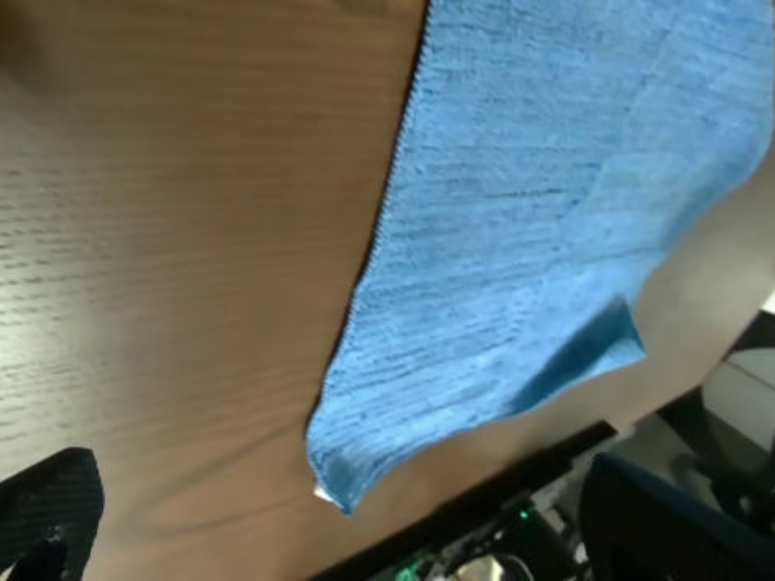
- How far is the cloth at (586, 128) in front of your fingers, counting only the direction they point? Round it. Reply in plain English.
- That'd be 0.19 metres.
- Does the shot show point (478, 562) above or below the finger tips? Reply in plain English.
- In the shot, point (478, 562) is below the finger tips.
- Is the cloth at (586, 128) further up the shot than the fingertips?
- Yes.
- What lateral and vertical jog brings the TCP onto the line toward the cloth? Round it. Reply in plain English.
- 0.12 metres to the right and 0.03 metres up to line up with the cloth.
